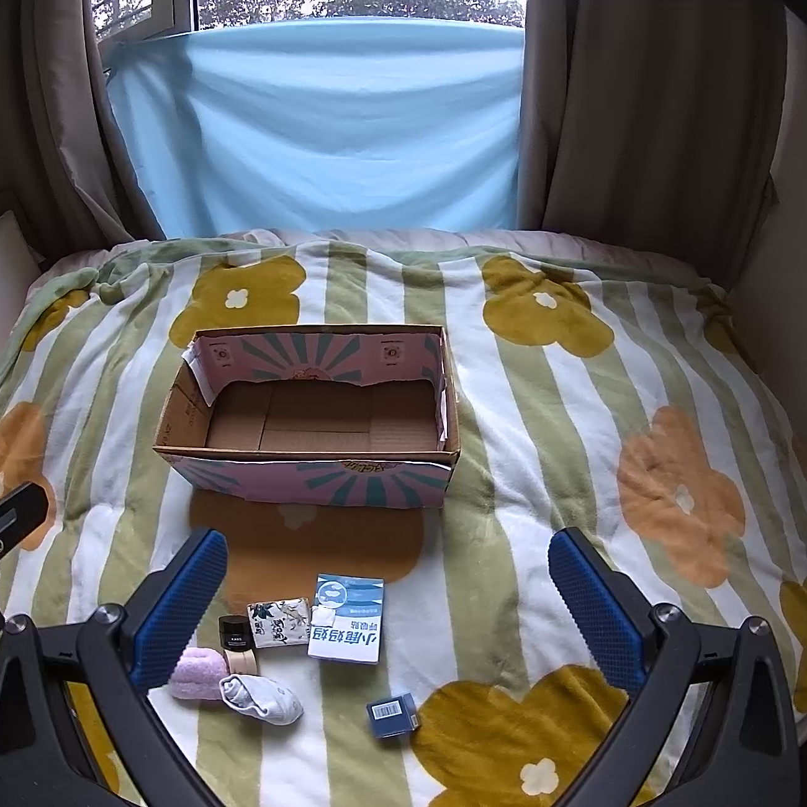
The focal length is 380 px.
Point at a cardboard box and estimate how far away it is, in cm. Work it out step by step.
Position in the image: (284, 413)
Endpoints: (307, 326), (307, 503)
Size in pixels = 503 − 326 = 177 px
Real size ≈ 20.6 cm
Depth = focal length × real size / size in pixels = 380 × 20.6 / 177 = 44.2 cm
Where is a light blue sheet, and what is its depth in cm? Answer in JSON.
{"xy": [366, 121], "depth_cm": 75.5}
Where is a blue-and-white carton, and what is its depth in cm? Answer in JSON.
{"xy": [346, 620], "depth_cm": 32.5}
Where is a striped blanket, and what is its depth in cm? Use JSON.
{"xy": [614, 413], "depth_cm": 48.0}
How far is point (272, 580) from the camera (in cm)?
37.1
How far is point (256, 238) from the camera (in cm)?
74.0
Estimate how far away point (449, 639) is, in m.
0.33
